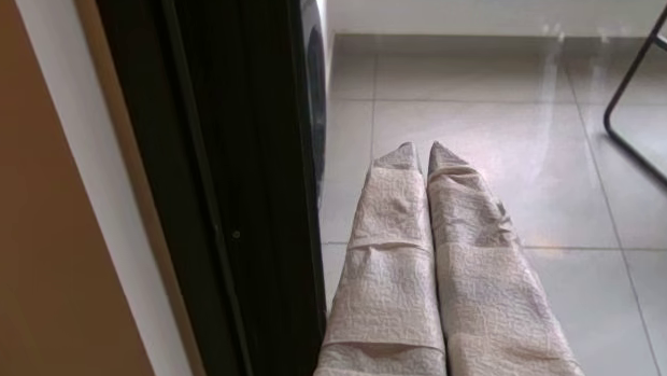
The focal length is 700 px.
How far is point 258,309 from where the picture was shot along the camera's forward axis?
0.712 m

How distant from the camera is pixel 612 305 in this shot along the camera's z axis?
1.373 m

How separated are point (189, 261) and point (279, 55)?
181 mm

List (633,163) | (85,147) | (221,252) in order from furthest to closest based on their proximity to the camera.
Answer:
(633,163) → (221,252) → (85,147)

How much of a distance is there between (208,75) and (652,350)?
3.630 feet

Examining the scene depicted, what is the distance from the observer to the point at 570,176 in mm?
1645

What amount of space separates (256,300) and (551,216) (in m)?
1.029

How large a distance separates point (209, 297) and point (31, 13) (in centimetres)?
30.3

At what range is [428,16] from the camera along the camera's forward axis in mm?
1966

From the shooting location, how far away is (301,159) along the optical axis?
22.91 inches

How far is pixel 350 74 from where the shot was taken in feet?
6.451

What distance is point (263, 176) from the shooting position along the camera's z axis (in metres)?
0.595

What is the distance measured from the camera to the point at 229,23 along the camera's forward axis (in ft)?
1.653

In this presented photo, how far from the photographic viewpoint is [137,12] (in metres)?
0.430

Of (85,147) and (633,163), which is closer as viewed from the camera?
(85,147)

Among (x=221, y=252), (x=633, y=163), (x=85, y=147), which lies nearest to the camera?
(x=85, y=147)

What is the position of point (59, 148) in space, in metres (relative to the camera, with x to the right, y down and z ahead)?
(-0.155, -0.022, 0.410)

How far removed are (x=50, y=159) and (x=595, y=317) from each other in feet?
3.892

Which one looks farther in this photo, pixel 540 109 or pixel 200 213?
pixel 540 109

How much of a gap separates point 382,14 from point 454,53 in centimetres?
23.6

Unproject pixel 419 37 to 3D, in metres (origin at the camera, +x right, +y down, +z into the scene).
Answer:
(0.249, -0.424, 2.010)

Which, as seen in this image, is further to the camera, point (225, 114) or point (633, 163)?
point (633, 163)

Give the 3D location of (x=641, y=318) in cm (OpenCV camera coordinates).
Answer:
(61.1, 25.9, 135.0)
